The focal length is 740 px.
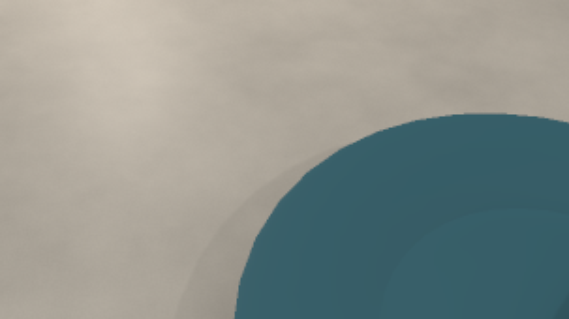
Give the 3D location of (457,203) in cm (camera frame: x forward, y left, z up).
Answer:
(31.4, -7.5, -1.9)

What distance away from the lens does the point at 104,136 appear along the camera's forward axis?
0.343 meters

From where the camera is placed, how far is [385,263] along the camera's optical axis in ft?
0.947

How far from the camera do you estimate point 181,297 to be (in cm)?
28.0

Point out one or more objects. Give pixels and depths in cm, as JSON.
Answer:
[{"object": "plate", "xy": [487, 286], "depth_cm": 28.4}]

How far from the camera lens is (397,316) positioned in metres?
0.272

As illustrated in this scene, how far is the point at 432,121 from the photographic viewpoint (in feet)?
1.114

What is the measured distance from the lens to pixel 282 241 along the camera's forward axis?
11.16 inches

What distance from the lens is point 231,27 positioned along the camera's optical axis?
41.4 centimetres

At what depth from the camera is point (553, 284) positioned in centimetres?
28.6
